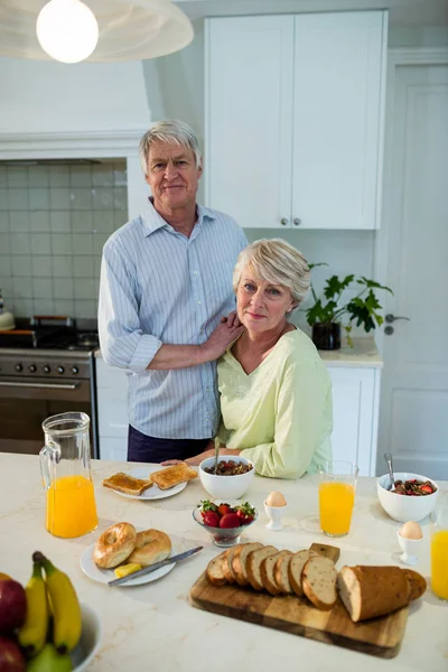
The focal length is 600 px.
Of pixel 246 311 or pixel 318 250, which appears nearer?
pixel 246 311

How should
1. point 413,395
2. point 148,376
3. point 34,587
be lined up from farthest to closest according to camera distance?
point 413,395, point 148,376, point 34,587

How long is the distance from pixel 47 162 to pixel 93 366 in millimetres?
1266

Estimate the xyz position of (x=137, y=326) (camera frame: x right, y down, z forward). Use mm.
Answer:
(-298, -33, 2076)

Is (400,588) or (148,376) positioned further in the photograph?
(148,376)

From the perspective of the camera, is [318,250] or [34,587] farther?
[318,250]

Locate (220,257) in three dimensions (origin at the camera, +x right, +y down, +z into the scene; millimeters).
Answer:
(-14, -284, 2170)

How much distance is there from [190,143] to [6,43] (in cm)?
85

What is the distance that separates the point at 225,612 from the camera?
1028 millimetres

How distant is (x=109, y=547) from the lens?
3.80 feet

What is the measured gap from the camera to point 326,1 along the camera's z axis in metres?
2.74

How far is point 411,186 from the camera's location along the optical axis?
330 cm

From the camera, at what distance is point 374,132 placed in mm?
2896

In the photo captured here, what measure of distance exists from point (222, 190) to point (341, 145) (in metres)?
0.62

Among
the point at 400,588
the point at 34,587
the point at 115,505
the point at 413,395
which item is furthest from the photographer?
the point at 413,395

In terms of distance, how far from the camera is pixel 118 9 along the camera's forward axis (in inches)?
46.8

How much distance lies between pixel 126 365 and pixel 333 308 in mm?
1357

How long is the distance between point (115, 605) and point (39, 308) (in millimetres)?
2930

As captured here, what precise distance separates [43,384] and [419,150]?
92.7 inches

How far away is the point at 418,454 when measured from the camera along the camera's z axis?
3.51 meters

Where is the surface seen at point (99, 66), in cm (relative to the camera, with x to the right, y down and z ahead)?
(-65, -139, 313)

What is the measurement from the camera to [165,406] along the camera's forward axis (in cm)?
214

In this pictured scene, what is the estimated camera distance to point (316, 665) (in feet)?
3.00
